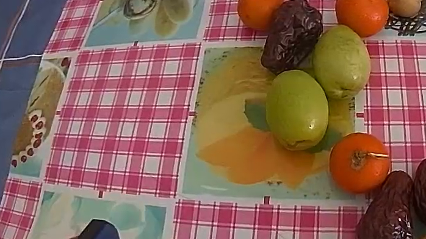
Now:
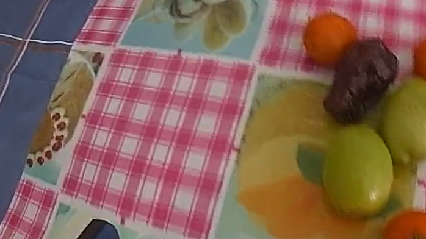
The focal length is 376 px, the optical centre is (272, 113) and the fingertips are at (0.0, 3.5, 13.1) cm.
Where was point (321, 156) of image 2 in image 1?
[265, 104]
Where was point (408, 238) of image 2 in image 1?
[350, 157]
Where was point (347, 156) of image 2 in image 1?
[283, 95]
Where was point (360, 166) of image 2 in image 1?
[295, 101]
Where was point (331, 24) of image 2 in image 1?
out of view
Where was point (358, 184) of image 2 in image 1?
[296, 117]
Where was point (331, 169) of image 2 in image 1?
[271, 110]
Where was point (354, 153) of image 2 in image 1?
[288, 91]
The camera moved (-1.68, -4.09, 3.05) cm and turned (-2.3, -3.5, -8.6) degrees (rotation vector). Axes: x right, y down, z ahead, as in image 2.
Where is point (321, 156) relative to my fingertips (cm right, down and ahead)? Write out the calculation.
Same point in image 1: (265, 104)
Lens distortion: small
Without the rotation = (265, 104) rotated by (2.3, 3.5, 8.6) degrees = (290, 90)
Parallax in y = 90 − 156 = -66 px
Pixels from centre = 90 − 113 = -23 px
Depth = (focal length × move down − pixels from centre × move ahead) / parallax = (376 × (-4.09) − (-23) × 3.05) / (-66) = (-1537.84 − (-70.15)) / (-66) = -1467.69 / (-66) = 22.2 cm
Right of the camera = (x − centre x) × depth / focal length = (321 − 272) × 22.2 / 376 = 2.9 cm
Down from the camera = (y − centre y) × depth / focal length = (156 − 113) × 22.2 / 376 = 2.5 cm
Offset = (right, down, depth) − fingertips = (2.9, 2.5, 22.2) − (0.0, 3.5, 13.1) = (2.9, -1.0, 9.1) cm
Between the fingers? no
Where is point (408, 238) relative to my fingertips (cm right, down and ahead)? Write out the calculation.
Same point in image 1: (350, 157)
Lens distortion: too large to triangulate
Estimated depth ≈ 17.6 cm
Right of the camera ≈ 7.0 cm
Down from the camera ≈ 6.4 cm
Offset = (right, down, depth) − fingertips = (7.0, 6.4, 17.6) − (0.0, 3.5, 13.1) = (7.0, 2.9, 4.5) cm
Between the fingers? no
